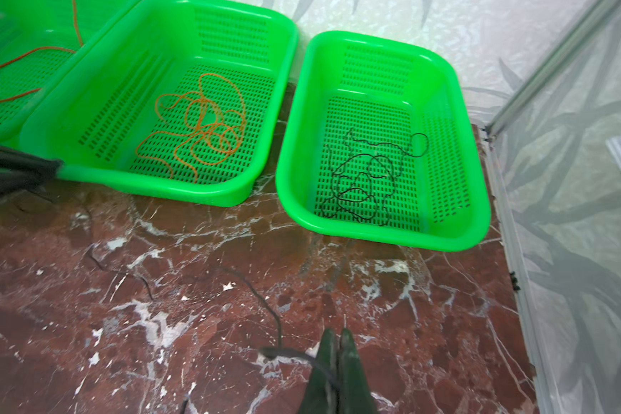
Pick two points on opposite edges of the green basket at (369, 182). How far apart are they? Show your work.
Actual size ≈ 26.7 cm
Edge pixels: (287, 126), (477, 153)
Apparent size = sqrt((477 - 287)^2 + (153 - 126)^2) = 192 px
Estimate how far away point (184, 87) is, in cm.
45.1
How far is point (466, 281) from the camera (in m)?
0.355
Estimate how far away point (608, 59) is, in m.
0.359
